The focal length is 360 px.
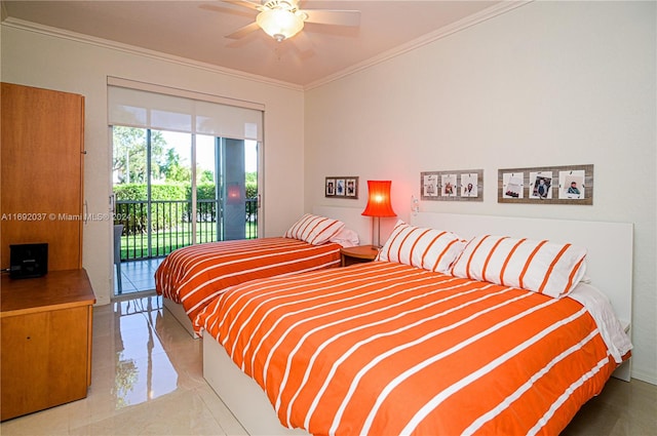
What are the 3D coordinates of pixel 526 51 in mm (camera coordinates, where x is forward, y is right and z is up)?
(2680, 1482, 1247)

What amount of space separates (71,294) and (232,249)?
56.5 inches

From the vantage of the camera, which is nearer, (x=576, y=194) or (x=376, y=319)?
(x=376, y=319)

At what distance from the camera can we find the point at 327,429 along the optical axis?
1.19 m

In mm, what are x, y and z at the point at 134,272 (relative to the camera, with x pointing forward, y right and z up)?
(4820, -2610, -734)

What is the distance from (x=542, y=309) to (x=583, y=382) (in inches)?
13.6

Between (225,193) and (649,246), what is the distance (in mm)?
4118

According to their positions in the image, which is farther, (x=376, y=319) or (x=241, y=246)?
(x=241, y=246)

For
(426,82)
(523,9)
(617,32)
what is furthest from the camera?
(426,82)

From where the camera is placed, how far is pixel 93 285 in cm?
364

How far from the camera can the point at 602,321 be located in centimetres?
194

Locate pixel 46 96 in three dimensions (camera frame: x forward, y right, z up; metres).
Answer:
(2.72, -2.14, 0.92)

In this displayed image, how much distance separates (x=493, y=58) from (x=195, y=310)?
10.1 feet

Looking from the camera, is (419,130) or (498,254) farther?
(419,130)

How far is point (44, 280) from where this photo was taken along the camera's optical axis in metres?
2.46

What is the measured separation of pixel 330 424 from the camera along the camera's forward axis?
119 centimetres

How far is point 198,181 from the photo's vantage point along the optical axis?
4375 millimetres

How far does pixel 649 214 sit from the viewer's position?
217cm

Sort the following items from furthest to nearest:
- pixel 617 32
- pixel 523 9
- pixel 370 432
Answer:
pixel 523 9 > pixel 617 32 > pixel 370 432

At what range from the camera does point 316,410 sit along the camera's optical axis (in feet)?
4.10

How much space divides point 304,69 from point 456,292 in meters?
3.31

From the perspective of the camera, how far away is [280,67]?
4.23m

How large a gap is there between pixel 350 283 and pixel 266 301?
1.90 ft
